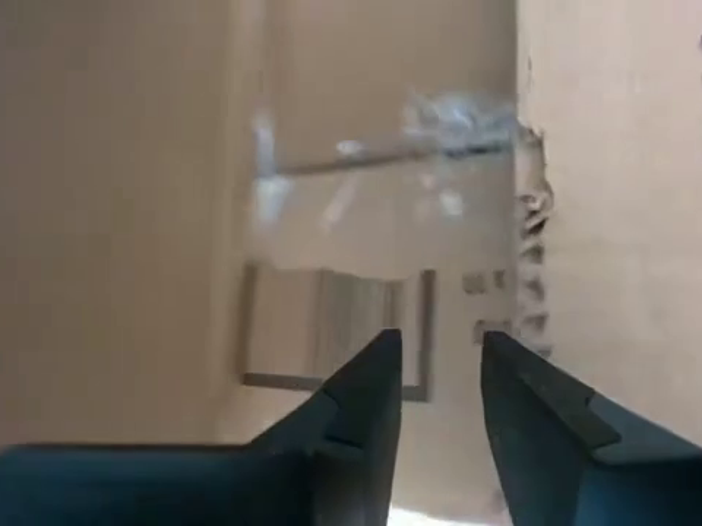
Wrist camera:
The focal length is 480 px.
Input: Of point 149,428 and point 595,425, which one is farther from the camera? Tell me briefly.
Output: Point 149,428, I'd say.
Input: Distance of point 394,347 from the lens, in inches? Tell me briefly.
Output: About 3.7 inches.
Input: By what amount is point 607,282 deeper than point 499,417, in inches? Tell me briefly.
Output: Roughly 0.9 inches farther from the camera.
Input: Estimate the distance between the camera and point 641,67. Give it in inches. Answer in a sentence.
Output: The depth is 4.4 inches.
